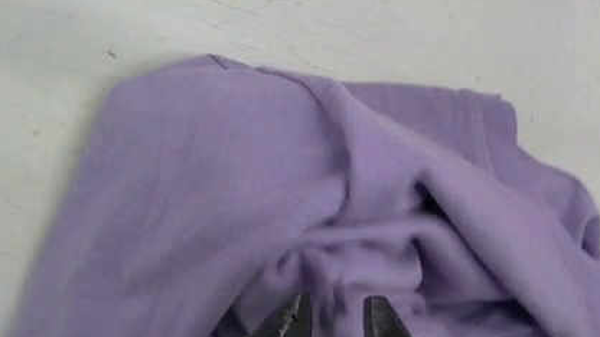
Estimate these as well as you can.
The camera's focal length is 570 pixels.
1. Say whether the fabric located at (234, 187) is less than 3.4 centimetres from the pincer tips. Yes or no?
no
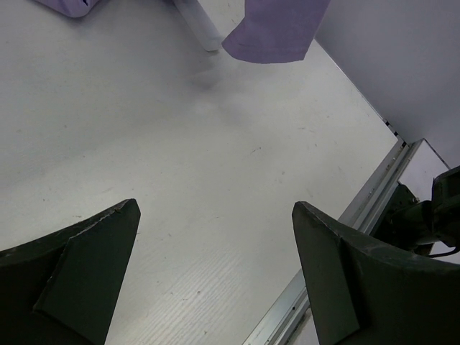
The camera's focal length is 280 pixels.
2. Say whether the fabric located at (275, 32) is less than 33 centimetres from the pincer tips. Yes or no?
yes
